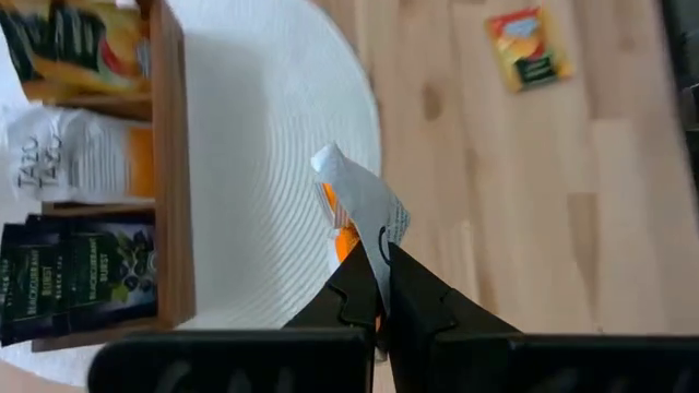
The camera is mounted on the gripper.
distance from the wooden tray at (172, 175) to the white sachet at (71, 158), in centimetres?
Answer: 6.0
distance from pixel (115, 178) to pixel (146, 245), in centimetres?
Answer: 5.3
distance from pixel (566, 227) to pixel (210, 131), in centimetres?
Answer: 32.9
